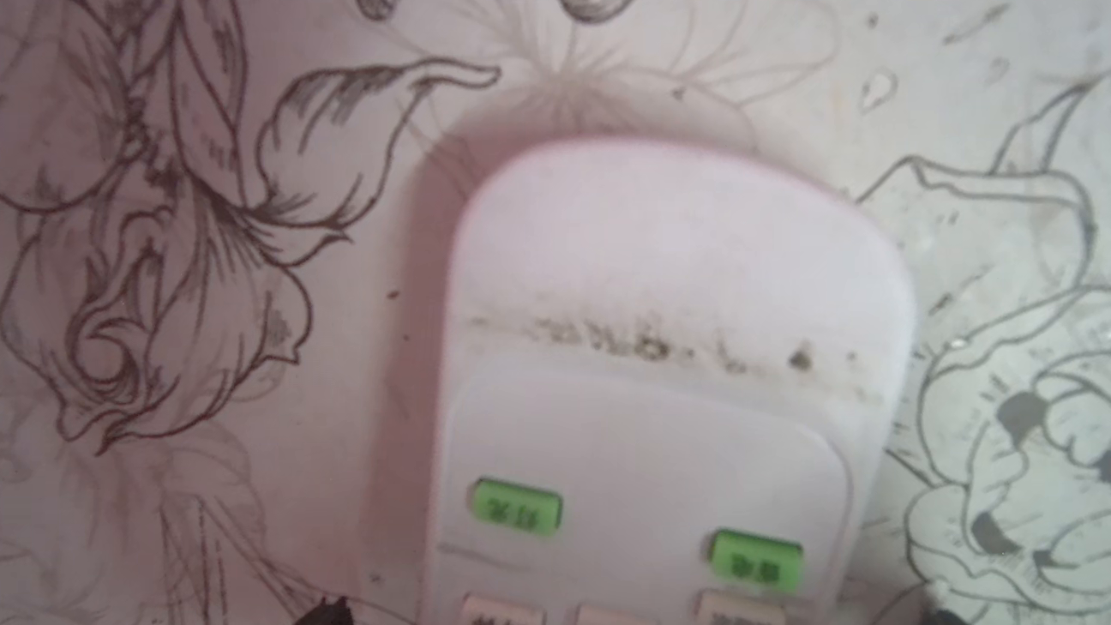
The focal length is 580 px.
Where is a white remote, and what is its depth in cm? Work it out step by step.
Location: (668, 392)
Edge pixels: (430, 482), (863, 519)
Size in the image = sqrt((863 - 430)^2 + (519 - 482)^2) = 435 px
Real size: about 5.5 cm
Distance = focal length * real size / size in the image = 580 * 5.5 / 435 = 7.3 cm
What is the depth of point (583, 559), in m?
0.08
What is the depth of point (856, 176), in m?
0.08
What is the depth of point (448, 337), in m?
0.07
